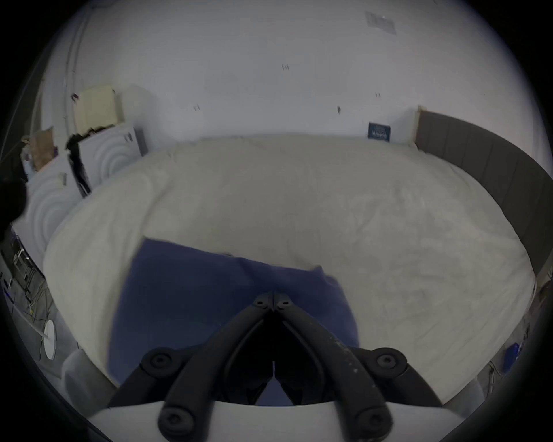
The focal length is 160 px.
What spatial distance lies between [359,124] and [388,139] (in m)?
0.24

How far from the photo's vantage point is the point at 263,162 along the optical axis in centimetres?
40.8

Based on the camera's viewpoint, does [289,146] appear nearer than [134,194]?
No

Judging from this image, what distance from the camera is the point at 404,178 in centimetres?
33.5

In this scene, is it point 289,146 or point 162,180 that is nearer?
point 162,180

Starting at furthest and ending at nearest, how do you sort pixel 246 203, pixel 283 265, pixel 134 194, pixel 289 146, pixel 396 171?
pixel 289 146 > pixel 396 171 > pixel 134 194 > pixel 246 203 > pixel 283 265

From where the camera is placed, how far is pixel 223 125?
98.8 centimetres

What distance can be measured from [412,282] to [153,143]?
1760 mm

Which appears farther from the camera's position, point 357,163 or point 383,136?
point 383,136

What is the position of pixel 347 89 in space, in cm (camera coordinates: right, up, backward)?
(44.3, 82.6, -73.5)

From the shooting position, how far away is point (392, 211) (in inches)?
9.37

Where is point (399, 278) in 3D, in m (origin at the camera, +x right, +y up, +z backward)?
(0.142, -0.066, -0.147)

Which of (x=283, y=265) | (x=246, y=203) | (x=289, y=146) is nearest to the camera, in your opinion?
(x=283, y=265)

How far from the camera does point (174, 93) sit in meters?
0.82

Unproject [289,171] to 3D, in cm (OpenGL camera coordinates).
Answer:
(3.0, 11.2, -35.5)

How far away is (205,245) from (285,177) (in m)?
0.21

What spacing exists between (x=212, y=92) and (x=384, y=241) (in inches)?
49.27

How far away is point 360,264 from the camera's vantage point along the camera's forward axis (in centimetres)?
16.8

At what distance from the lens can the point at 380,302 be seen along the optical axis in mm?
130

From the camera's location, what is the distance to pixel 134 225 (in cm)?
22.6

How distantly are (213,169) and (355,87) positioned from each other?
101.5cm

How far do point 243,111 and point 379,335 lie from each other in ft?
3.96

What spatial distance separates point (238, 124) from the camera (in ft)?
3.21
